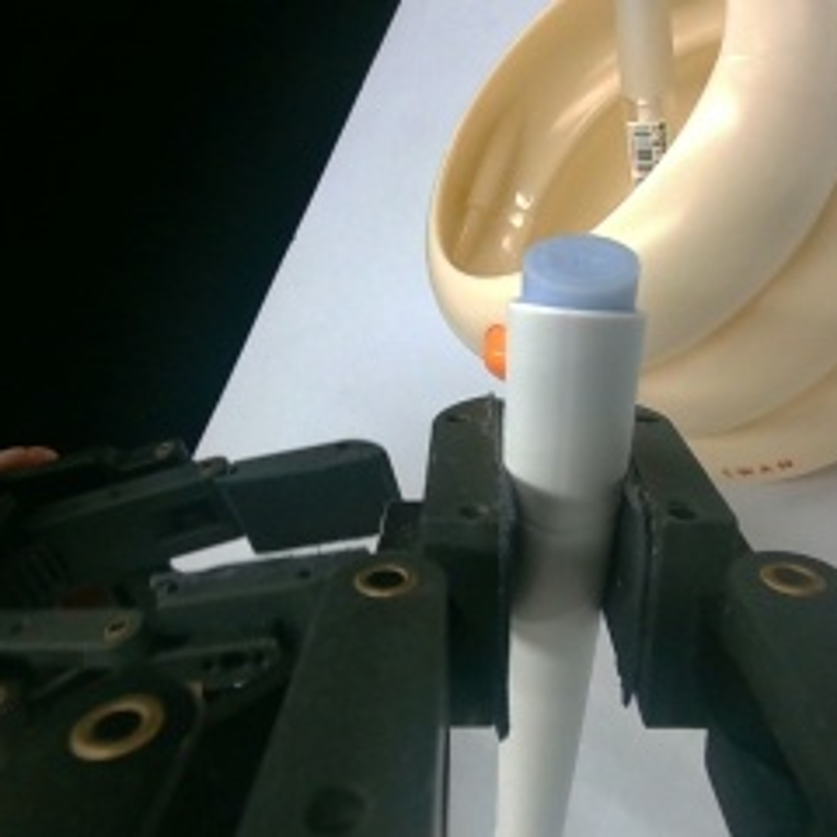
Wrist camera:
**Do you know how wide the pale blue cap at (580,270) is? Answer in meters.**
roughly 0.012 m

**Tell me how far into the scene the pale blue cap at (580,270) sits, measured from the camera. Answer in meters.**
roughly 0.080 m

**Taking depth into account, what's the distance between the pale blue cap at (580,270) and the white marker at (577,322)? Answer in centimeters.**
roughly 0.6 cm

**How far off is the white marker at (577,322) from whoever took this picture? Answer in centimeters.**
roughly 7.9 cm

